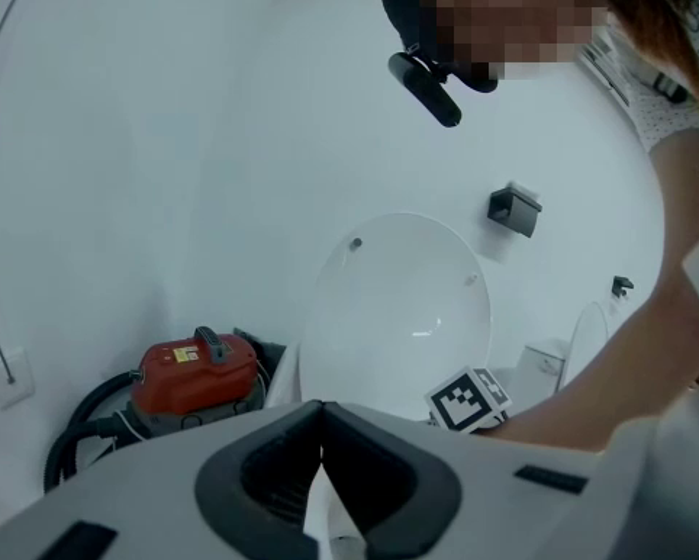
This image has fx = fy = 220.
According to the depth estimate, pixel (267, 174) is 68cm from the camera.
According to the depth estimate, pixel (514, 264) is 80cm from the camera.
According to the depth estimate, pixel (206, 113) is 58cm from the camera.
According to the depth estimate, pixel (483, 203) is 76cm from the camera.
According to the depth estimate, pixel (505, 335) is 82cm from the camera.
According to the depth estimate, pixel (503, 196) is 71cm from the camera.
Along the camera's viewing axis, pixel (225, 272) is 68cm out.
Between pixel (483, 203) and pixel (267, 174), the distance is 78cm.
